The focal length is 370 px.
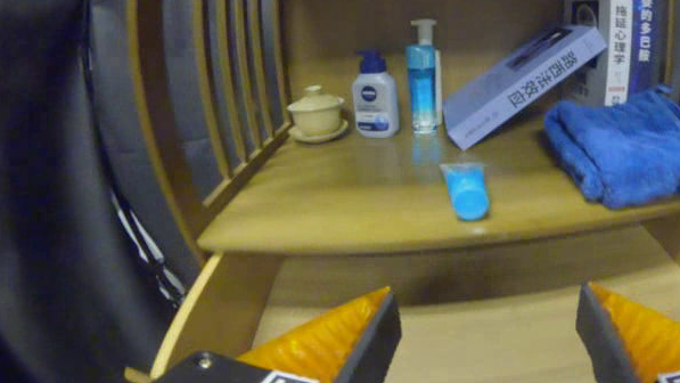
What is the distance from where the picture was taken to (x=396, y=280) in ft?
1.330

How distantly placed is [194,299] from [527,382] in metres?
0.280

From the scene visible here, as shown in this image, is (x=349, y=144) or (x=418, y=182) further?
(x=349, y=144)

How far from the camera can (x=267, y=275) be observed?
1.362 ft

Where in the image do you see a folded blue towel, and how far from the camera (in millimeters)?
(638, 148), 243 millimeters

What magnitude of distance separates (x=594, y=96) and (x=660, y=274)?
0.934ft

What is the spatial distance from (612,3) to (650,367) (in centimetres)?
45.8

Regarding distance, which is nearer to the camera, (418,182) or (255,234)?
(255,234)

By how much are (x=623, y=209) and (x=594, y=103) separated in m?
0.230

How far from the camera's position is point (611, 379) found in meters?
0.075

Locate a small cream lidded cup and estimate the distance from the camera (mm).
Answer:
(318, 113), 511 mm

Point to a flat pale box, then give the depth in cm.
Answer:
[521, 84], 38.3 cm

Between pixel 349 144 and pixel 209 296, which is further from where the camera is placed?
pixel 349 144

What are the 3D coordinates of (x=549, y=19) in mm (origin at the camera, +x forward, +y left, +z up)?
(465, -312, 318)

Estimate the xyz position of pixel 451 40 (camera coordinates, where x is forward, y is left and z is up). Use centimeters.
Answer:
(51.8, -15.9, 27.0)

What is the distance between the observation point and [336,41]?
1.812ft

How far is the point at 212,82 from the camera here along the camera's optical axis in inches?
14.66

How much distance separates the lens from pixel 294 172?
46.0 centimetres

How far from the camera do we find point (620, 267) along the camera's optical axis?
320 millimetres

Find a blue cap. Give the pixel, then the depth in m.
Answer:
(373, 62), 0.479 m

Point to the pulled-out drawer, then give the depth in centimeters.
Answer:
[484,350], 29.0 centimeters

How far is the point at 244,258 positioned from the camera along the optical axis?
0.375 meters

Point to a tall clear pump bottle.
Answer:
(423, 76)
